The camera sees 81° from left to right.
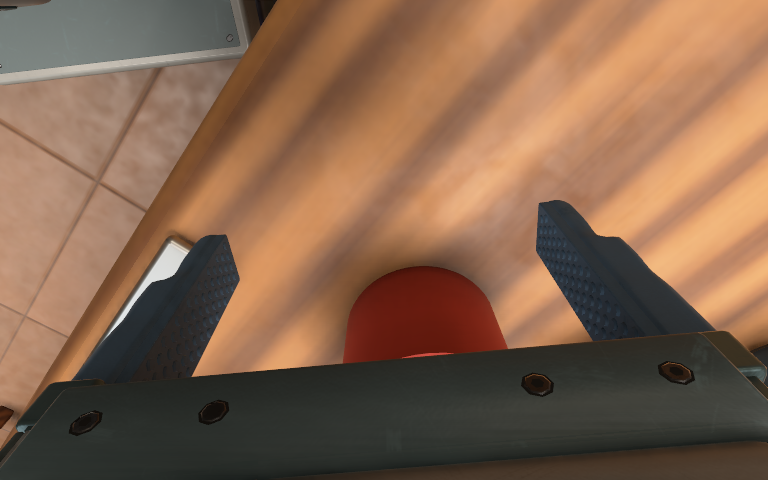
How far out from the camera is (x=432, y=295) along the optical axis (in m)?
0.234

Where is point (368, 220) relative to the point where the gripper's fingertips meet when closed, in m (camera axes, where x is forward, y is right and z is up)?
(0.085, -0.008, 0.012)

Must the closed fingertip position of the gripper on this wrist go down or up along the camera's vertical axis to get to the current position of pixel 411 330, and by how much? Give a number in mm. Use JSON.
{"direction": "down", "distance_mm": 42}

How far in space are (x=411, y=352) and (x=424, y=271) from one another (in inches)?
2.70

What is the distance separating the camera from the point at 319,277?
0.266 meters

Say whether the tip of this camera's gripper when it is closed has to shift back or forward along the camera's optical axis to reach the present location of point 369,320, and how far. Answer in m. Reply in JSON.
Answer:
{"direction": "forward", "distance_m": 0.070}

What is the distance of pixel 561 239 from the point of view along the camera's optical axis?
0.136 m

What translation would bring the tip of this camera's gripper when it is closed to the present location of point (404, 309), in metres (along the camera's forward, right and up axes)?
(0.062, 0.011, -0.034)

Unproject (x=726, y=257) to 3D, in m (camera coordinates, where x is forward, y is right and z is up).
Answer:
(0.262, 0.200, -0.010)

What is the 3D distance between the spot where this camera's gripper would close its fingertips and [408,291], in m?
0.081

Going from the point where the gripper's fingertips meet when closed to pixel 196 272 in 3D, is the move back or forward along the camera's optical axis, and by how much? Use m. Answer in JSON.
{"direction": "back", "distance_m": 0.026}

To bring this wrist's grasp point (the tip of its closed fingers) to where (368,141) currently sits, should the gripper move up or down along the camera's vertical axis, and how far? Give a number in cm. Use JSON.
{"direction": "up", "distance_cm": 5.1}

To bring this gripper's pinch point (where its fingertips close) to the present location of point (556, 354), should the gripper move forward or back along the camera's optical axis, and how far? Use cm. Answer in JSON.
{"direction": "back", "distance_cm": 9.0}

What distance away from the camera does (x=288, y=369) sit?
0.254 feet

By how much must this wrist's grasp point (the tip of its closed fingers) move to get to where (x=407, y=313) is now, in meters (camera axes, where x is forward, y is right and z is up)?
(0.059, 0.012, -0.036)

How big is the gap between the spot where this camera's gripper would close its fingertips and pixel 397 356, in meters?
0.060

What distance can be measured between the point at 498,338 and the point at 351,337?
0.077 metres

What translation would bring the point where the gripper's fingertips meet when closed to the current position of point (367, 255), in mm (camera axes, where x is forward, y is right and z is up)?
(95, -9, -8)

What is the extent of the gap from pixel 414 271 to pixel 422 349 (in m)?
0.067

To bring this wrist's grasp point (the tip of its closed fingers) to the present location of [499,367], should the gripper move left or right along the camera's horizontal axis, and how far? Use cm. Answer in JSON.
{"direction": "right", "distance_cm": 1.9}
